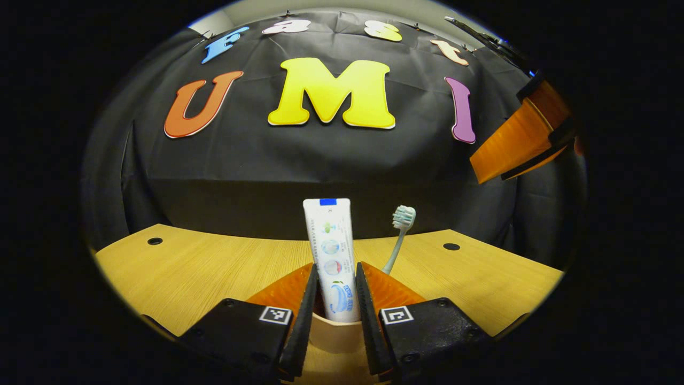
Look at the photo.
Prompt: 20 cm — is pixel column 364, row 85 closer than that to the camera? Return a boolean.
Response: False

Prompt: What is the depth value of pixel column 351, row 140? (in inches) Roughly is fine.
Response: 15 in

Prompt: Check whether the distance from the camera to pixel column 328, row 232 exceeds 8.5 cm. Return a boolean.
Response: True

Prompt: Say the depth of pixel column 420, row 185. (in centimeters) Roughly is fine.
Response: 43 cm

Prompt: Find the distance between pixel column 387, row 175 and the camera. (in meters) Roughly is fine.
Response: 0.41 m

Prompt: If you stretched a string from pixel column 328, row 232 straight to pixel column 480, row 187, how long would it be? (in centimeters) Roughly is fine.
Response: 66 cm

